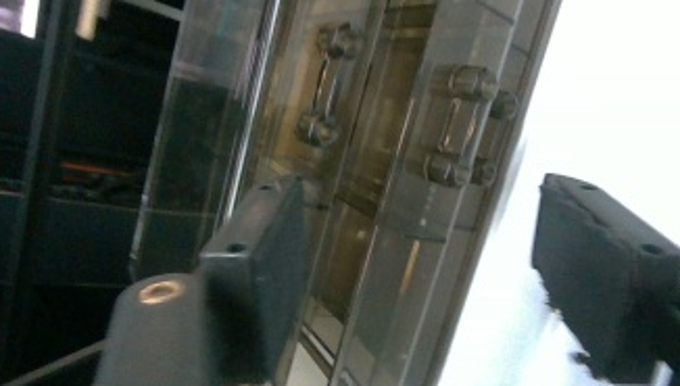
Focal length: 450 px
Of the point at (316, 53) and the point at (341, 309), the one with the larger depth is the point at (341, 309).
In the depth comparison of the point at (639, 286) and the box at pixel (376, 151), the closer one is the point at (639, 286).
Measured from the camera, the farther of the point at (399, 71) and the point at (518, 303) is the point at (518, 303).
distance from the point at (547, 343) to the point at (341, 309) is roughly 7.1 cm
Going straight from the point at (316, 53) to the box at pixel (376, 151) covers 3.5 cm.
Along the camera's viewing axis, the point at (472, 7) is 13.1 cm out.
The camera sees the point at (547, 343) at a depth of 14.7 cm.
